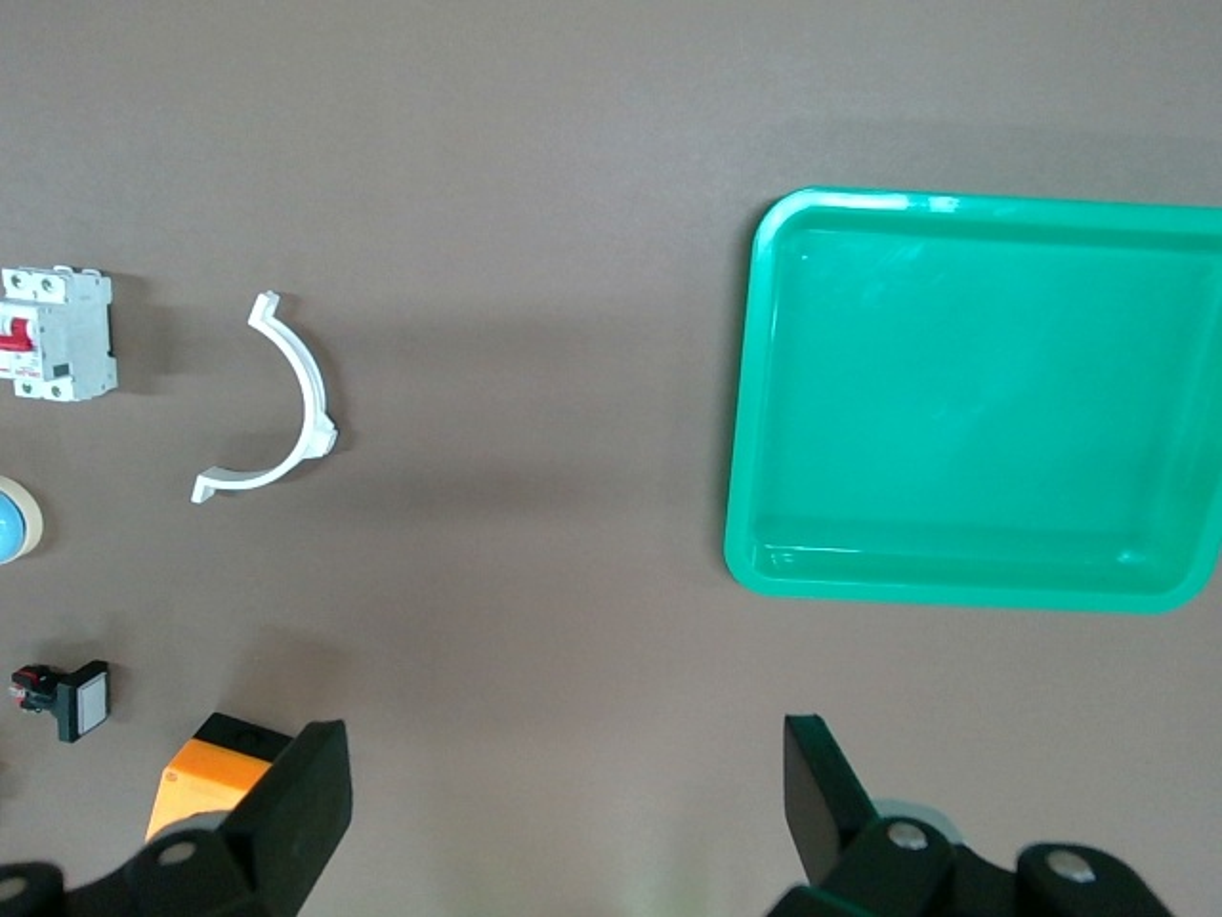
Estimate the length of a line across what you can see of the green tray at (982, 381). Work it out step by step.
Actual size ≈ 26.7 cm
Edge pixels: (970, 604), (989, 198)
Apparent size = sqrt((989 - 970)^2 + (604 - 198)^2) = 406 px
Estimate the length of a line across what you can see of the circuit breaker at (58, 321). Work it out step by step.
Actual size ≈ 8.3 cm
Edge pixels: (58, 266), (58, 400)
Apparent size = 400 - 266 = 134 px
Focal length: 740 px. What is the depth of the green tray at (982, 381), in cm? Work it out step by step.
Distance from the camera = focal length * actual size / apparent size = 740 * 26.7 / 406 = 48.7 cm
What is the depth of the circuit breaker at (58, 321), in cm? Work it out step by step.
Distance from the camera = focal length * actual size / apparent size = 740 * 8.3 / 134 = 45.8 cm
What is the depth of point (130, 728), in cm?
57.8
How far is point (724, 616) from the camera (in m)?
0.544
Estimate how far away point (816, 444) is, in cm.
50.5
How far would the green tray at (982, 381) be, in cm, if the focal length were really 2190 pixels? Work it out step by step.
Distance from the camera = focal length * actual size / apparent size = 2190 * 26.7 / 406 = 144.0 cm
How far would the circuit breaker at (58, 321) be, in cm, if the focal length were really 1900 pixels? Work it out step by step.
Distance from the camera = focal length * actual size / apparent size = 1900 * 8.3 / 134 = 117.7 cm
